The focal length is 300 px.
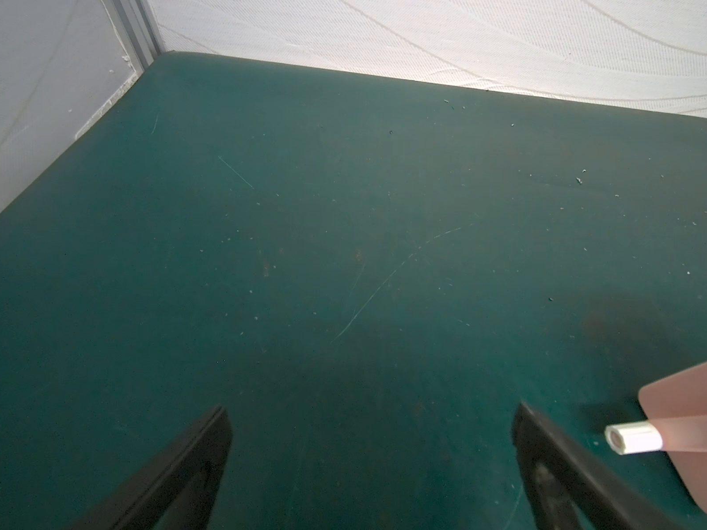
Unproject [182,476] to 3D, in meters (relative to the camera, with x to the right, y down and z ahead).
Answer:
(-0.042, 0.049, 0.077)

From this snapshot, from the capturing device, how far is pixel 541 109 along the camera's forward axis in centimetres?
33.8

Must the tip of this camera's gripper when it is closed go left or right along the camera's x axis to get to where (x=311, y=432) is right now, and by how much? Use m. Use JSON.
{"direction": "left", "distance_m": 0.026}

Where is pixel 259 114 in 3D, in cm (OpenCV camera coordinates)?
(-9.4, -14.3, 30.4)

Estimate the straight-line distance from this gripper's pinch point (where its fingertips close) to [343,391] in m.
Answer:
0.061

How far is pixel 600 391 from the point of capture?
15.6cm

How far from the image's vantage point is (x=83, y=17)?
1.078 ft

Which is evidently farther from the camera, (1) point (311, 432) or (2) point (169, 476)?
(1) point (311, 432)

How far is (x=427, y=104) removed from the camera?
1.086 feet

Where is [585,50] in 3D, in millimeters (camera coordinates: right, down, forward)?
(264, -229, 314)

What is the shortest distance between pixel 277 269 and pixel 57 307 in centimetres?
12.2

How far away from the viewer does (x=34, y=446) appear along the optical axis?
142 millimetres

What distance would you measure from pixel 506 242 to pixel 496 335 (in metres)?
0.075

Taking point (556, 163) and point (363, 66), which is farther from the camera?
point (363, 66)

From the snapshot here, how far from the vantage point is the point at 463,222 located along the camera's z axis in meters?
0.226

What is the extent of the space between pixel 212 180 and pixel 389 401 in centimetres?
20.6

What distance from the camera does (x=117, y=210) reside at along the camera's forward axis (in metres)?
0.225

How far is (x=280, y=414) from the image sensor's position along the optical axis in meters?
0.149

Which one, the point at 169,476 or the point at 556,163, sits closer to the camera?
the point at 169,476

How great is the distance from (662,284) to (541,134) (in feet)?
0.601

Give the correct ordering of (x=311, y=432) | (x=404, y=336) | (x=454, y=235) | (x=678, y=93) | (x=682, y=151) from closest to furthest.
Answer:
(x=311, y=432), (x=404, y=336), (x=454, y=235), (x=682, y=151), (x=678, y=93)

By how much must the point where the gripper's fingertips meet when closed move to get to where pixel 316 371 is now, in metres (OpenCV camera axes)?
(-0.026, 0.004, 0.064)

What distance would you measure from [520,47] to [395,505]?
422mm

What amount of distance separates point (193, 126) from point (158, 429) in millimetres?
248

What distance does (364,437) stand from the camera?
0.143m

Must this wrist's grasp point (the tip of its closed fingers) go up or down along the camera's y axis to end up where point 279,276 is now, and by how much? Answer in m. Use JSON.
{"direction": "up", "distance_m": 0.042}

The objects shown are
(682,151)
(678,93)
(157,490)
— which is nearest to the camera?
(157,490)
